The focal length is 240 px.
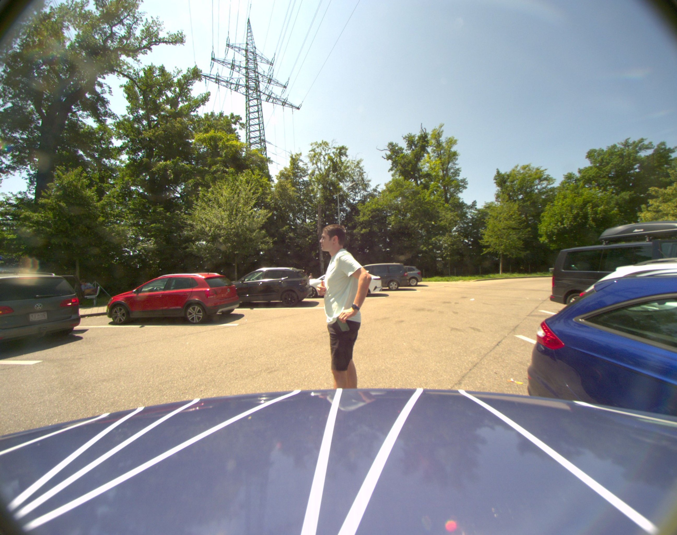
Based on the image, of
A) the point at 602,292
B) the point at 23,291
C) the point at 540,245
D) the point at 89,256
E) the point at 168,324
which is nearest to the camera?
the point at 602,292

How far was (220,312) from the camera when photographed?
7.08 m

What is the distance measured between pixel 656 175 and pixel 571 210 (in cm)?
4089

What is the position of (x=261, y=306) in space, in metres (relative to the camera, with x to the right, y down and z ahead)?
(-3.55, 1.63, 10.76)

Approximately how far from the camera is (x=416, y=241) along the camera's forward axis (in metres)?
26.8

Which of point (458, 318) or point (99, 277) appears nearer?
point (458, 318)

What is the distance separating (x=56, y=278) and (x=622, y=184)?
8035 cm

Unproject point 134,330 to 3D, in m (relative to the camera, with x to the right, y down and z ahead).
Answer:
(-6.01, 1.78, 6.97)

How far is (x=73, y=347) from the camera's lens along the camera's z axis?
5.51 metres

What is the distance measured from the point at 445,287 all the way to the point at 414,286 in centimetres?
209

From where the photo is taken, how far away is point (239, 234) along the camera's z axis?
1530 cm

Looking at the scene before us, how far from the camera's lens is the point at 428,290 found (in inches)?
605

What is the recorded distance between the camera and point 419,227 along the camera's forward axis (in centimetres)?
2629

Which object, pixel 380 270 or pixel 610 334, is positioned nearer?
pixel 610 334

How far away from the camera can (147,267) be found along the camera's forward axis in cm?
1973

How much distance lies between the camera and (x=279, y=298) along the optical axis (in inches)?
372

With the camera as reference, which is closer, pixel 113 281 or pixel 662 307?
pixel 662 307

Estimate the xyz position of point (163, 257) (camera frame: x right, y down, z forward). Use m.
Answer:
(-14.32, -1.04, 19.26)

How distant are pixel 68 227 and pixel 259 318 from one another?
36.2ft

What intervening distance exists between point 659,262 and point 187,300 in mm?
10567

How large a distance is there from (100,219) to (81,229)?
96cm

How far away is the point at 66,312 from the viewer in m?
5.64

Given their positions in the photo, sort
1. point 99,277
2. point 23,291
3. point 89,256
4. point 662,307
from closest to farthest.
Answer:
point 662,307, point 23,291, point 89,256, point 99,277
